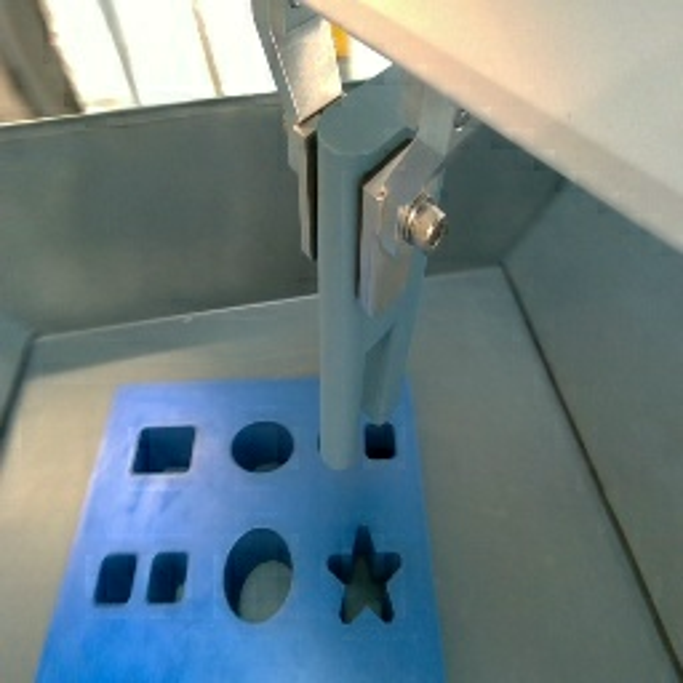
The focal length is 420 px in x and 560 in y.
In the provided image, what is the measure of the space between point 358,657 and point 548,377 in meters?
0.260

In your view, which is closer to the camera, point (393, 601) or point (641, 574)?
point (393, 601)

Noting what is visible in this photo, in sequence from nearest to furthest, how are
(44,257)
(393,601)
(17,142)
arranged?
(393,601), (17,142), (44,257)

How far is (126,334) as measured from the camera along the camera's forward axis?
41.3 cm

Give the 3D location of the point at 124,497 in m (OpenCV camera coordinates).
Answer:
(-0.142, 0.079, 0.279)

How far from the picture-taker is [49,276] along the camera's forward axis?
0.387 meters

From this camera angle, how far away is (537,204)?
420 mm

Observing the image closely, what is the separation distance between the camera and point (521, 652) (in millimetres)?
275

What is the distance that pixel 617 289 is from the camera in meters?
0.347

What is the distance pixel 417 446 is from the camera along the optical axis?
0.294m

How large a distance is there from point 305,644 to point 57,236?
33.5 centimetres

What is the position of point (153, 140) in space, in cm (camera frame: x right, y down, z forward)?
(-15.0, -12.6, 34.5)

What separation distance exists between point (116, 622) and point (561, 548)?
0.305 metres

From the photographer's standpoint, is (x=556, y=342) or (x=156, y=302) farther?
(x=156, y=302)

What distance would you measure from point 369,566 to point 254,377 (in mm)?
169

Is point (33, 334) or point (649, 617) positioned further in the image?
point (33, 334)

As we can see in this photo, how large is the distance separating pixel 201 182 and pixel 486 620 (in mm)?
345

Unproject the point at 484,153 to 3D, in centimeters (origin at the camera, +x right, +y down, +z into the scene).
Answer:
(14.1, -13.2, 38.8)

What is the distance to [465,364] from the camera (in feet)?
1.279

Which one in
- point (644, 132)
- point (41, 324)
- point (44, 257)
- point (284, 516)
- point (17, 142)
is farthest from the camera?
point (41, 324)

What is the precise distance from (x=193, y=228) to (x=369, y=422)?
0.215 metres

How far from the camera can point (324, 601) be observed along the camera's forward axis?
0.809 feet

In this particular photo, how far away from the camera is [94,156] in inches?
13.56
